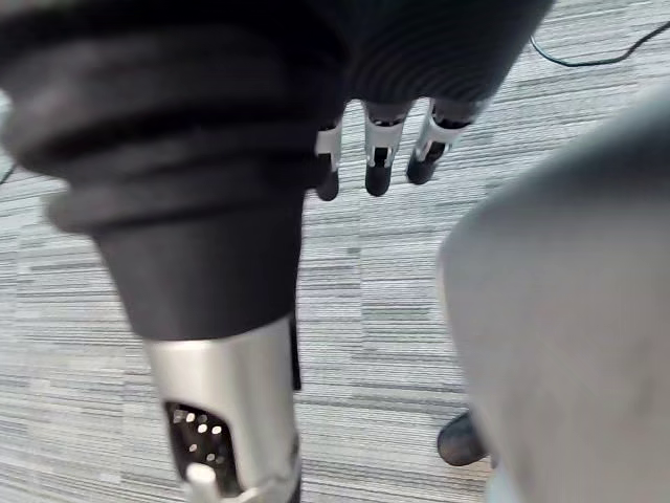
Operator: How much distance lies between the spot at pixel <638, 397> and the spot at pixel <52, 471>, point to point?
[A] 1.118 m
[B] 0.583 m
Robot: [A]
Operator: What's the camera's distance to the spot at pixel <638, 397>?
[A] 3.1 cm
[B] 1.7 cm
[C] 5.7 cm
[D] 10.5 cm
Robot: [D]
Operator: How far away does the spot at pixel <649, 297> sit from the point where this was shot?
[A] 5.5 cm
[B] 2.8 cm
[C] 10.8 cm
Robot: [C]
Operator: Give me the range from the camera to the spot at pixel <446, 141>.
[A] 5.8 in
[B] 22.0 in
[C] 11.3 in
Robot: [A]
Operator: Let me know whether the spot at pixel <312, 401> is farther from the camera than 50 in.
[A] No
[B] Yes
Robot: [A]
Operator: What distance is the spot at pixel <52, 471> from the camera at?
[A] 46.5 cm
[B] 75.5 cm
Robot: [B]
